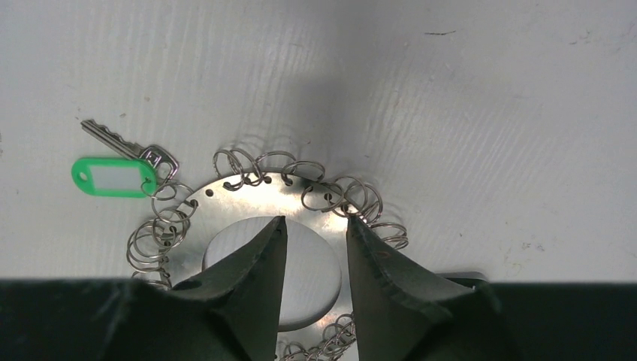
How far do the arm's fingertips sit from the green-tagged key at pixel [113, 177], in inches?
4.7 in
